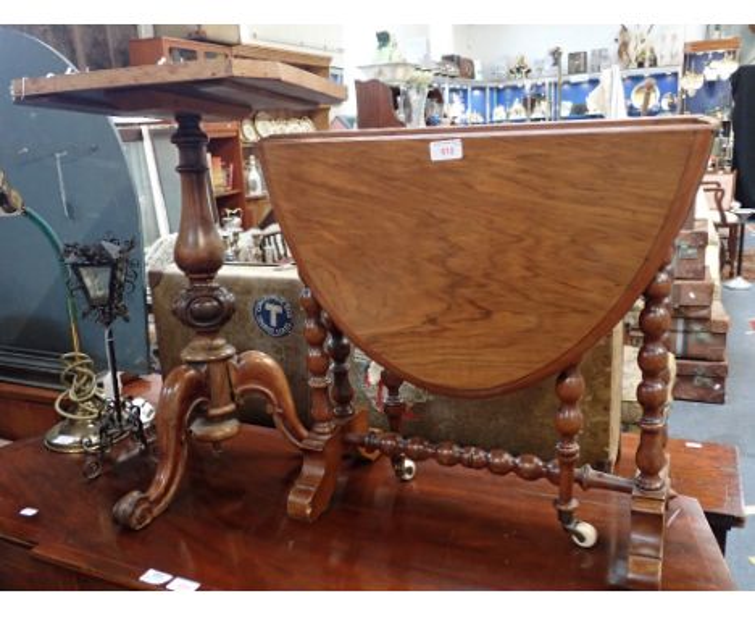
Between pixel column 123, row 209 and the oval drop-leaf table top, the lens is nearest to the oval drop-leaf table top.
The bobbin turned leg @ column 650, row 438 sits 157 centimeters from the camera.
In camera coordinates, the metal lantern @ column 107, row 307 has a depth of 191 centimeters.
In camera coordinates, pixel column 518, row 154 has a depth of 150 centimeters.
The Euclidean distance from pixel column 518, row 154 to pixel column 123, row 209 measures 107 centimeters.
The oval drop-leaf table top @ column 484, row 236 lies at a distance from the metal lantern @ column 107, row 307 of about 77 centimeters.
